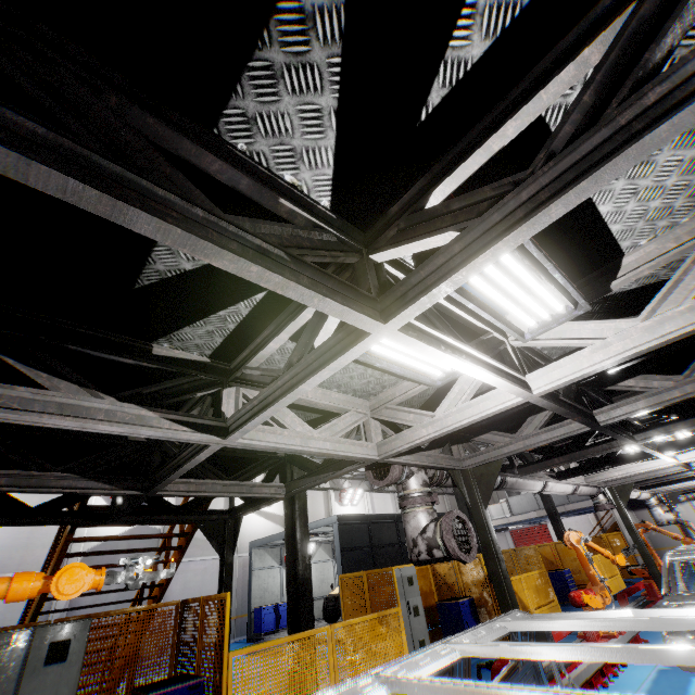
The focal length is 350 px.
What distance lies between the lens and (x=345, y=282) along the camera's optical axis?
190cm

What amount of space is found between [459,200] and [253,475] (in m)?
4.93

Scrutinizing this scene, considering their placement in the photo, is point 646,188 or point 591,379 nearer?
point 646,188

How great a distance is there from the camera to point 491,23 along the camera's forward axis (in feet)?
5.06

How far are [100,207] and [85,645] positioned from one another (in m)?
7.10

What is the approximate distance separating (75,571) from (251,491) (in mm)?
2682

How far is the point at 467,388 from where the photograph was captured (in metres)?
3.74

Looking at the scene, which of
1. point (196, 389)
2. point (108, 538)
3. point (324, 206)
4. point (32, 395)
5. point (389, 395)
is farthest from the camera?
point (108, 538)

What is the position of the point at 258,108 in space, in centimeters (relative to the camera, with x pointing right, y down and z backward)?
(-43, -117, -170)

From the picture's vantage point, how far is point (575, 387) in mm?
4609

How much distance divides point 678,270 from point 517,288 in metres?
1.25

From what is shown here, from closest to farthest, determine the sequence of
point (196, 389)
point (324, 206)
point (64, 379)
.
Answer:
point (324, 206) → point (64, 379) → point (196, 389)

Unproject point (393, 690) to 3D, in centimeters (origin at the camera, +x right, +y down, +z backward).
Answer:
(20, 152, -154)

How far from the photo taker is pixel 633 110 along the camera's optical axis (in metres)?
1.29

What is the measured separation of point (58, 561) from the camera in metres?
6.04

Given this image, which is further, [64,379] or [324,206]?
[64,379]

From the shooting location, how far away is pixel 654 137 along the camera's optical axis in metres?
1.23

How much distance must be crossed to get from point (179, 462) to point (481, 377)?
3272 mm

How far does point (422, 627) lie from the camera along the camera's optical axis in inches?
370

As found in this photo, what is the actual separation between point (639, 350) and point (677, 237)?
0.96 m

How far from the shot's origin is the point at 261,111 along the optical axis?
171 cm

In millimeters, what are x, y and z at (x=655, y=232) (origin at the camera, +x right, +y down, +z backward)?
(2459, -915, -2775)

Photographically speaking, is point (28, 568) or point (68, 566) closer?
point (68, 566)
